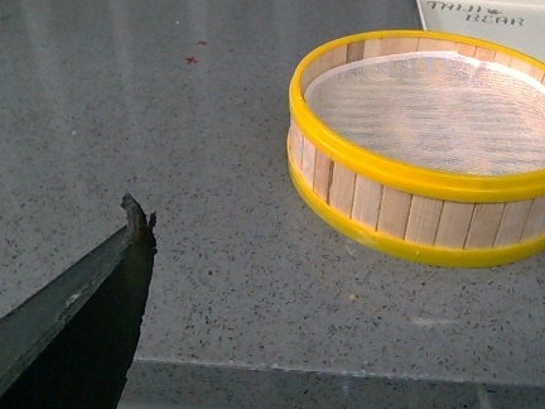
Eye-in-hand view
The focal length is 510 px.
[request] How deep is the yellow-rimmed wooden steamer basket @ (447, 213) relative to the fingertips, in the gripper's pointing direction? No need to be exact.
[reply] ~14 centimeters
[request] Could you work out how far sideways the hand has to go to line up with the yellow-rimmed wooden steamer basket? No need to be exact.
[reply] 7 centimeters to the right
